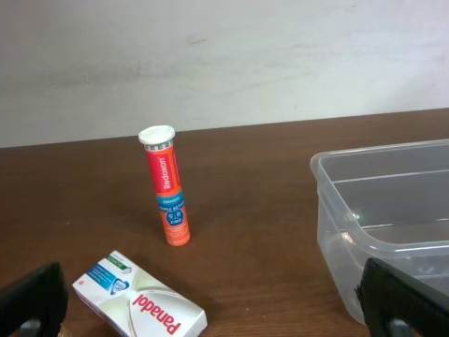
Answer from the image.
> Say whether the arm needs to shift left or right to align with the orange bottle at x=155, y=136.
Easy: left.
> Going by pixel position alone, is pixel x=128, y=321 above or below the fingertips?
In the photo, pixel x=128, y=321 is below the fingertips.
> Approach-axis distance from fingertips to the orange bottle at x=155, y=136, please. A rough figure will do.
Something like 19 cm.
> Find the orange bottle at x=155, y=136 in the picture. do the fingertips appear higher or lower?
In the picture, the fingertips appear lower than the orange bottle at x=155, y=136.
